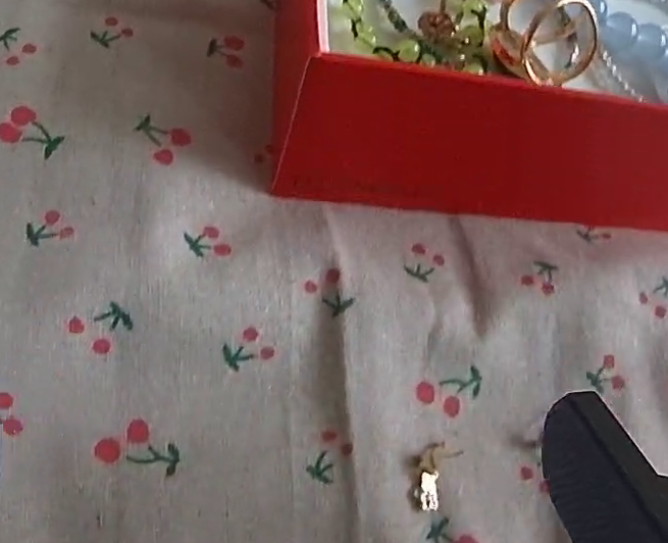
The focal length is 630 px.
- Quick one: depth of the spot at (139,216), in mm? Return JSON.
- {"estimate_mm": 181}
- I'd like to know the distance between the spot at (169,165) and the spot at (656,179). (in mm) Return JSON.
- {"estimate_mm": 134}
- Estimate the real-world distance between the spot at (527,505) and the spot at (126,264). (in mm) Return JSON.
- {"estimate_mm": 115}
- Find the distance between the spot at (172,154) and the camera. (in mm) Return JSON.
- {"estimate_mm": 191}
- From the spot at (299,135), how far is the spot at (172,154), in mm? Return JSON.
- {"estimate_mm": 37}
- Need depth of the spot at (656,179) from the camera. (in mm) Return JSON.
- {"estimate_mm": 196}
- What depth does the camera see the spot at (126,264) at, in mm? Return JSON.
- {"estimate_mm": 175}
